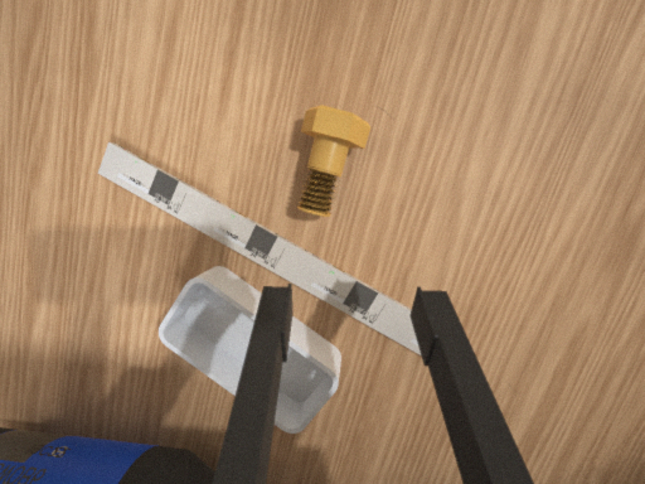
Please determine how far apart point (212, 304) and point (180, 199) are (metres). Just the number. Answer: 0.057
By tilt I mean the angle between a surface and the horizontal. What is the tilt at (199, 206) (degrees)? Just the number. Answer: 0
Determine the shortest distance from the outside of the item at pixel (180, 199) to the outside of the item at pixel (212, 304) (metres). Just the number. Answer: 0.013
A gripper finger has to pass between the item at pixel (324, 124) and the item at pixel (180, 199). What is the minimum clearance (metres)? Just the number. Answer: 0.020
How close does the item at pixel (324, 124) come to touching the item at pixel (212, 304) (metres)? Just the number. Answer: 0.051
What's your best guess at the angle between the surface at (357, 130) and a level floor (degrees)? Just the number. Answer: 59
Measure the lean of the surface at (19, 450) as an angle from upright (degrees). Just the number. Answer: 1
